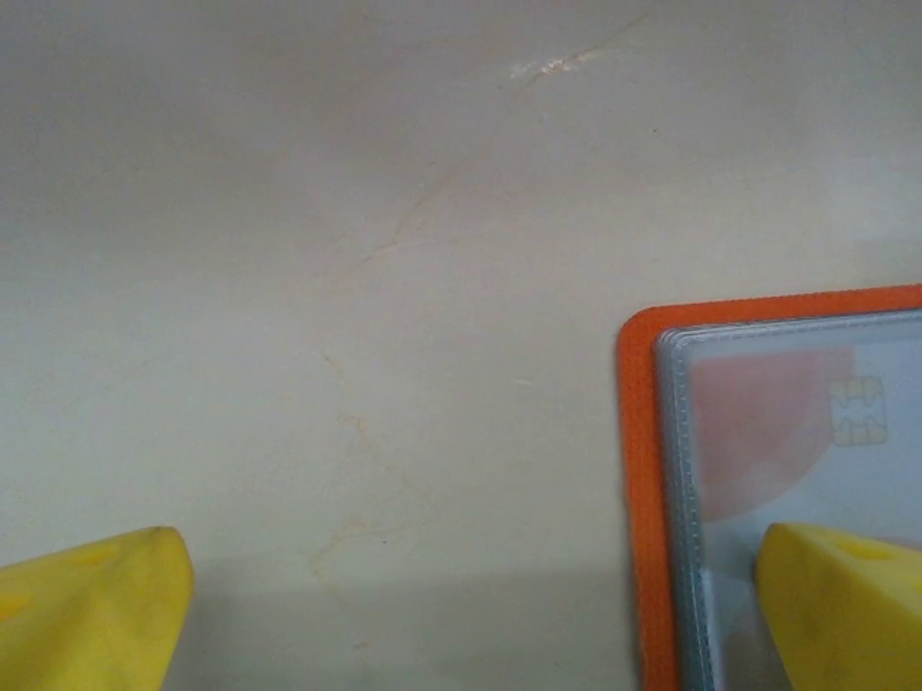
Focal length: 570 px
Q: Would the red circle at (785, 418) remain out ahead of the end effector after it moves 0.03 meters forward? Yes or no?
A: No.
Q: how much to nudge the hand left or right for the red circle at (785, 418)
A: 56 millimeters right.
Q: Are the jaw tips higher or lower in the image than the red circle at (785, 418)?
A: Lower.
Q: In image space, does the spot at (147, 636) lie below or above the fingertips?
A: Below.
